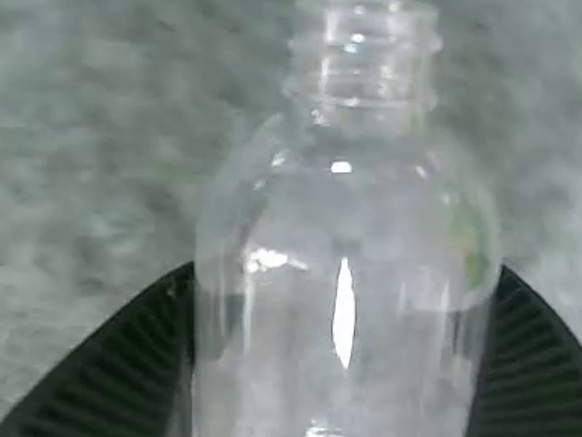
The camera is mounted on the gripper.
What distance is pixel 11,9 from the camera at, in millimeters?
Its depth is about 103 mm.
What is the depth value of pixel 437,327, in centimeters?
Around 11.4 cm.
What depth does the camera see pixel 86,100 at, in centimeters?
Roughly 10.9 cm from the viewpoint.
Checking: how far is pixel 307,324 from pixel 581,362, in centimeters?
About 4.2 cm apart.
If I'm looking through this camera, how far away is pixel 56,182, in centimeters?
Close to 11.4 cm.
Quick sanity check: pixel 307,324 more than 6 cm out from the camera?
yes
